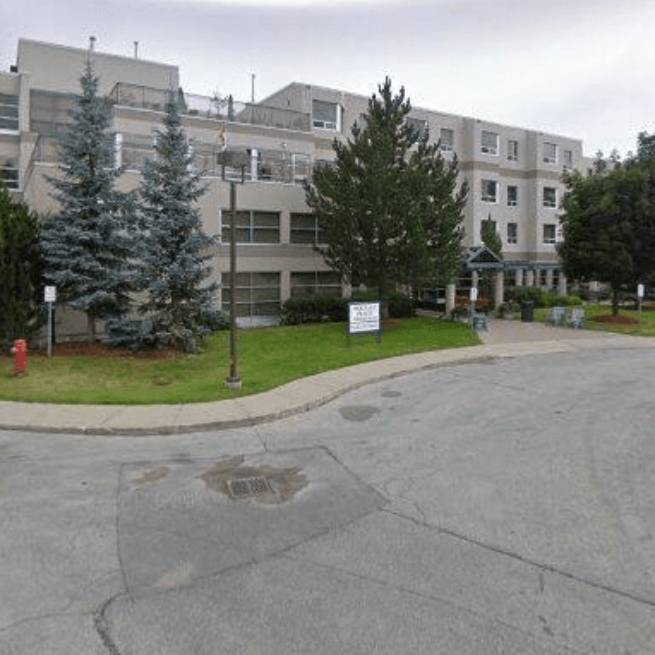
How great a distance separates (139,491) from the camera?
635 centimetres

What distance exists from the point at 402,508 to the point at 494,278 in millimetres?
24046

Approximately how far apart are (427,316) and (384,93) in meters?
11.3

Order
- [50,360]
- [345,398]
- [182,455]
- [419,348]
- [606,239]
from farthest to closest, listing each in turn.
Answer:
[606,239], [419,348], [50,360], [345,398], [182,455]

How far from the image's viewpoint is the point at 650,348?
18.4 m

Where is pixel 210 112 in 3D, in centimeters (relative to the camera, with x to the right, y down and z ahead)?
(-546, -999, 2130)

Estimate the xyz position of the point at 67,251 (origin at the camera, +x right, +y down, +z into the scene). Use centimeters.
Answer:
(-813, -242, 1471)

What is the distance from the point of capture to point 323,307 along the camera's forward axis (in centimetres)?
2281

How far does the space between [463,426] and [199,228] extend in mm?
10430

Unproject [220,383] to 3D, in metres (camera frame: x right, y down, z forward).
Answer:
(-2.55, 1.23, 11.71)

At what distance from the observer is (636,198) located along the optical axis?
24.0 m

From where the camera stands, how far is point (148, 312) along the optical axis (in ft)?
52.4

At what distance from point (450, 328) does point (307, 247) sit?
7.36 metres

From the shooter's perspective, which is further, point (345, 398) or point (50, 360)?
point (50, 360)

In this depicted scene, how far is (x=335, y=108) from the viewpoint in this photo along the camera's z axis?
2755 cm

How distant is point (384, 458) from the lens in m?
7.63

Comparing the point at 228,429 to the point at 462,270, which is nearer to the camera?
the point at 228,429

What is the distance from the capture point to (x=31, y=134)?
2408 cm

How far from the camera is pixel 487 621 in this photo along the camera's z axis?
4162 millimetres

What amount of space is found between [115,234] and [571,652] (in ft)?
50.4

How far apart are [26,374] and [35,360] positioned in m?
1.70

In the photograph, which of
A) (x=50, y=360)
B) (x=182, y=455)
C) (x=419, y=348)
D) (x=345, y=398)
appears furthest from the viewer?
(x=419, y=348)

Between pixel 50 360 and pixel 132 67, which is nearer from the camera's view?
pixel 50 360
